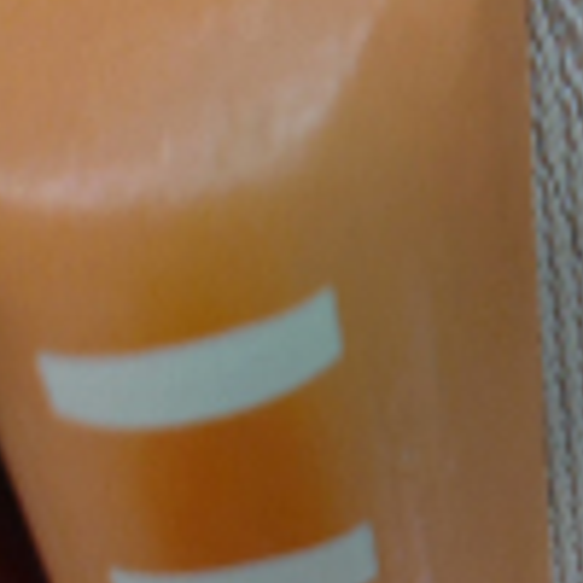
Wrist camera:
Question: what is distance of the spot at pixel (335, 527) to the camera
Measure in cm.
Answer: Approximately 5.2cm

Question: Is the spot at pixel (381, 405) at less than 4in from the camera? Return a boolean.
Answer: True

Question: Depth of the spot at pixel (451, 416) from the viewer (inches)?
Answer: Approximately 2.0in

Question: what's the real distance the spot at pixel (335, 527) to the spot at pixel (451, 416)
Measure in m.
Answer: Approximately 0.010m

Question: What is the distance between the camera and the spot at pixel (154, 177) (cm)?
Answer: Approximately 4.3cm

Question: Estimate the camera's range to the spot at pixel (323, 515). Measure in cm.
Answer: Approximately 5.1cm

